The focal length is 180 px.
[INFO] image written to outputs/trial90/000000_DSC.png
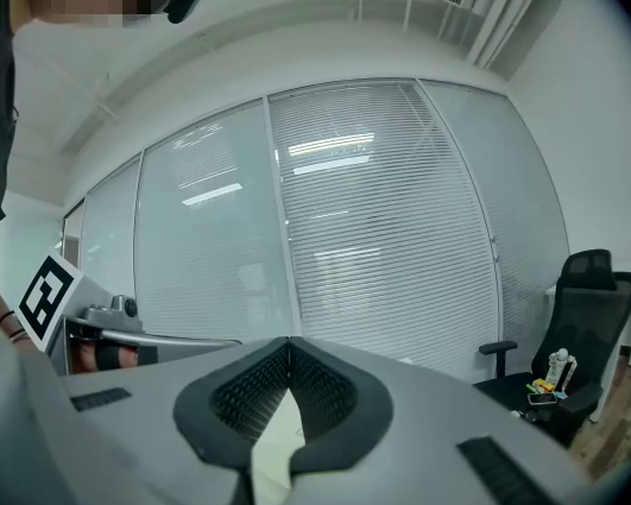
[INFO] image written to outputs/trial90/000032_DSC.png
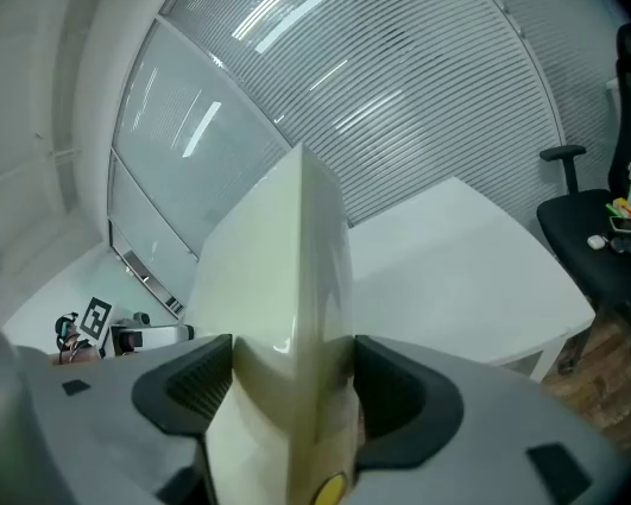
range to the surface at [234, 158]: 690 millimeters
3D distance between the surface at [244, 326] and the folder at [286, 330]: 38 millimeters
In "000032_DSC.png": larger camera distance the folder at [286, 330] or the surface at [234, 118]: the surface at [234, 118]
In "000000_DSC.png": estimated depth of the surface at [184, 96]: 913 millimeters
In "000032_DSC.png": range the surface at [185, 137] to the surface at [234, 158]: 319 millimeters
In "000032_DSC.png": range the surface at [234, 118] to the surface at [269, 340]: 837 millimeters
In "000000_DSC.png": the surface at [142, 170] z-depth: 872 millimeters
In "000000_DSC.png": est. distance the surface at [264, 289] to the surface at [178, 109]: 1488 millimeters
